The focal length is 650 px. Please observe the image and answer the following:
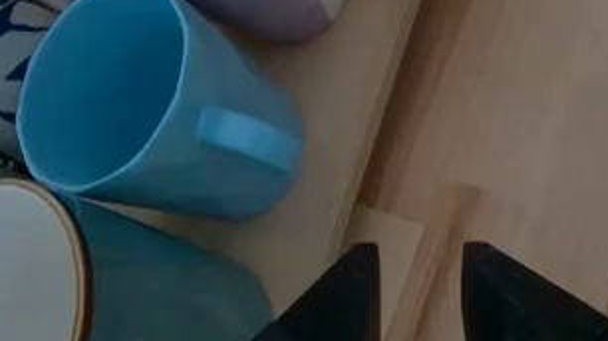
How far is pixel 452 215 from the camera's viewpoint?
0.315 metres

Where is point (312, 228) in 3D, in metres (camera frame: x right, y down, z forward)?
(0.005, 0.028, 0.306)

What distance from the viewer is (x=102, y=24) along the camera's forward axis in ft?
0.900

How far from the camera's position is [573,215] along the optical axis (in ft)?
0.936

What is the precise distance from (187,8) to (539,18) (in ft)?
0.593

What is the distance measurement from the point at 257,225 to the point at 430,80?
119mm

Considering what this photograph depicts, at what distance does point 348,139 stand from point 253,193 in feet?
0.180

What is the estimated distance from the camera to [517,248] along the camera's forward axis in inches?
11.58

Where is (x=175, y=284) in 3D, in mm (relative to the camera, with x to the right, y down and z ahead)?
(-46, 41, 240)

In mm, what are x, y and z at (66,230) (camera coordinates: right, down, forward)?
(-72, 19, 206)

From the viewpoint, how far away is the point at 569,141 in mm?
295

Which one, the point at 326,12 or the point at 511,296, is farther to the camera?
the point at 326,12

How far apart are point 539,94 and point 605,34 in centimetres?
4.2

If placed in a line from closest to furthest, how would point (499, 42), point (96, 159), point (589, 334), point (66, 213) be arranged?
point (589, 334) < point (66, 213) < point (96, 159) < point (499, 42)

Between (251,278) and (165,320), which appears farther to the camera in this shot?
(251,278)

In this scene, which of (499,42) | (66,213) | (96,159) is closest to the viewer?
(66,213)

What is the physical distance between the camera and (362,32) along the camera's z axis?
1.040ft

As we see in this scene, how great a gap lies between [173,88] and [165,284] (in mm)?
97

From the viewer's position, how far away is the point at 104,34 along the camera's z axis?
0.907ft

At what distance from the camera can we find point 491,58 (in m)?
0.326

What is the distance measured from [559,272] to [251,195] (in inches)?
5.62

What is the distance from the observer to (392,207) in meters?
0.332

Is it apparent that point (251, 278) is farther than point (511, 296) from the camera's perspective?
Yes
